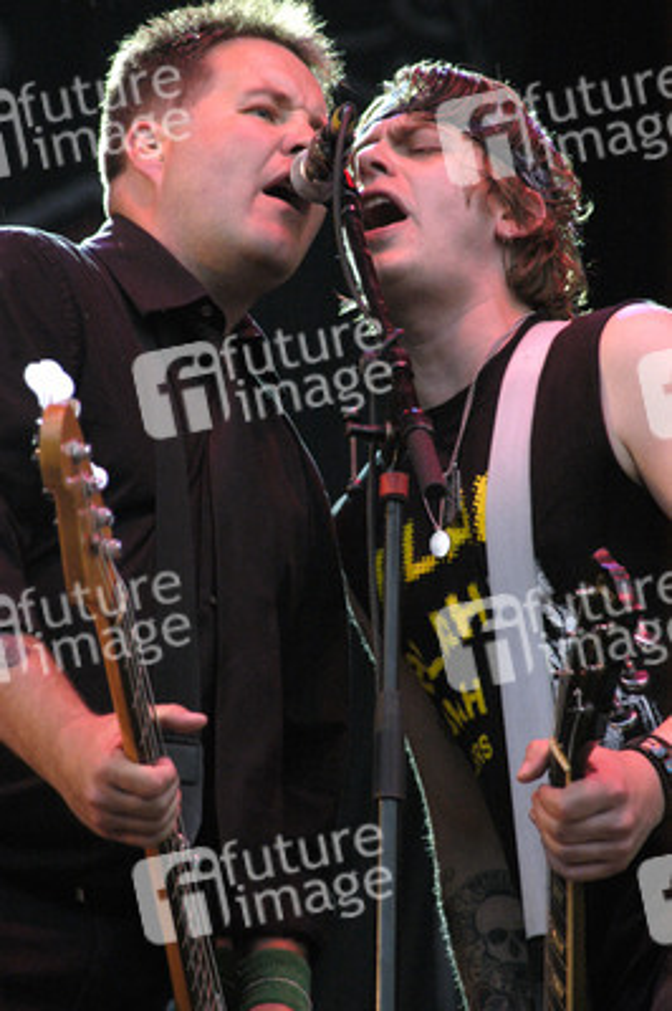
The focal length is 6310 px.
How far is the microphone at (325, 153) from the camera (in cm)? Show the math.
Edge pixels: (347, 102), (304, 200)
Physical size across the line of sight ~ 10.0 cm
Size in pixels = sqrt((347 - 304)**2 + (200 - 102)**2) = 107 px
Depth = focal length * physical size / size in pixels = 6310 * 10.0 / 107 = 589.7 cm
